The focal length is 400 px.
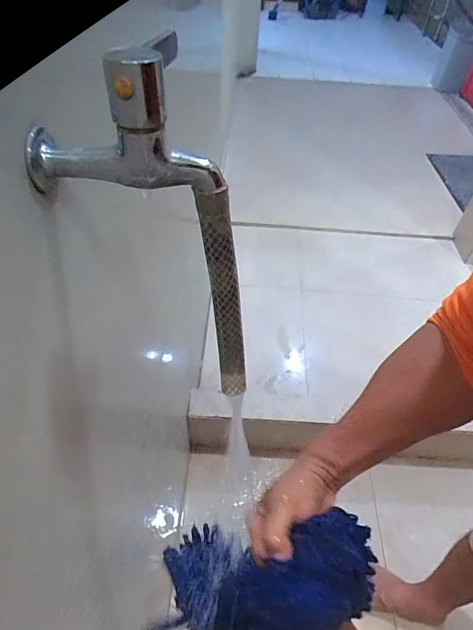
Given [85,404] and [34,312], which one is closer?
[34,312]

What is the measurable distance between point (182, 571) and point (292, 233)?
4.449 feet

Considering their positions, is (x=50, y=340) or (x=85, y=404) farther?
(x=85, y=404)

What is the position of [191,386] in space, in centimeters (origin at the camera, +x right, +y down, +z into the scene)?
(-12.9, 20.3, 112.3)

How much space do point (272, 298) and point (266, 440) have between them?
0.673m

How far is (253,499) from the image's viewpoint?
43.46 inches

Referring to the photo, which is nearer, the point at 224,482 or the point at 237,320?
the point at 237,320

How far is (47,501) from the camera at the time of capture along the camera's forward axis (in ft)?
3.075

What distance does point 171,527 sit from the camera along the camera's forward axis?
1.024 meters

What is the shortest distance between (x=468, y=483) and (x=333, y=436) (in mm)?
945

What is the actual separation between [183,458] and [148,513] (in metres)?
0.161

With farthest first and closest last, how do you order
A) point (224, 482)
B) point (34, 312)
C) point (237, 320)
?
point (224, 482)
point (34, 312)
point (237, 320)

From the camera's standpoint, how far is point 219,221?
0.824ft

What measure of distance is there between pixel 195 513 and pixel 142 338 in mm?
491

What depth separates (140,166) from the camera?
0.224 meters

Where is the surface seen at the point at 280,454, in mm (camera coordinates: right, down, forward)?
(127, 405, 1148)

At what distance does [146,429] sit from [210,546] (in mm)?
445

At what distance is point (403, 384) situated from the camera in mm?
408

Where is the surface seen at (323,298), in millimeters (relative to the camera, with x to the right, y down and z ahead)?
(374, -70, 1702)

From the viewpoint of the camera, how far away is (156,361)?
1060 mm

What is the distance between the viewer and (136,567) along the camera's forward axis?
0.964 meters

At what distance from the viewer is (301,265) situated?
168.2cm

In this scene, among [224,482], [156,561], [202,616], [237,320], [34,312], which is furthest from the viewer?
[224,482]
